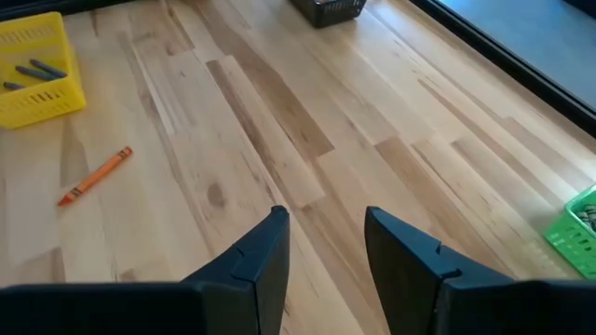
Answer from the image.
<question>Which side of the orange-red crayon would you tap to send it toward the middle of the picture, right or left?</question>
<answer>left</answer>
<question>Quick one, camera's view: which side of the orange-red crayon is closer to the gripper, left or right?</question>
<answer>right</answer>
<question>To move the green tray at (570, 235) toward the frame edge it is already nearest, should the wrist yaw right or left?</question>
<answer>left</answer>
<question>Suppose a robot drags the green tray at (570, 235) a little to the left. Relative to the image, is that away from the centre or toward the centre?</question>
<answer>toward the centre</answer>
